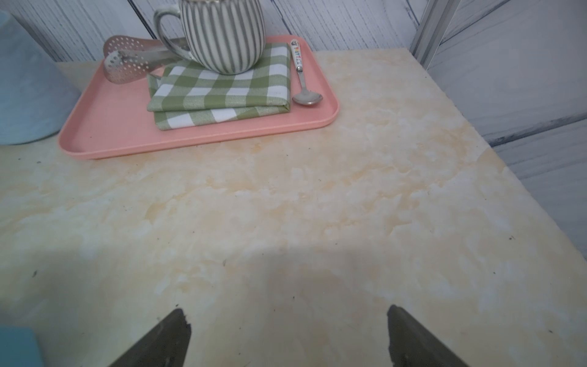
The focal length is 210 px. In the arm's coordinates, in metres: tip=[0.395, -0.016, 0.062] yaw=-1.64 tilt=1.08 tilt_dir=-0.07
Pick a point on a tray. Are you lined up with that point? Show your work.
Tray: at (108, 127)
Going straight down, the gripper lands at: (290, 325)
Error right in the image ≈ -0.210 m
Error up in the image ≈ 0.179 m
Image right, in the arm's axes = (cos(yaw), sin(yaw)) = (cos(-1.64), sin(-1.64)) = (-0.069, -0.998)
Image up, in the arm's axes = (-sin(yaw), cos(yaw)) = (0.998, -0.069)
Move = error right × image right + error up × image up = -0.210 × (-0.069, -0.998) + 0.179 × (0.998, -0.069) = (0.193, 0.197) m
New position = tip + move = (0.395, -0.016) + (0.193, 0.197) = (0.588, 0.181) m
Distance to move = √(0.193² + 0.197²) = 0.276 m
Lined up (within 0.02 m)? 0.276 ≥ 0.02, so no
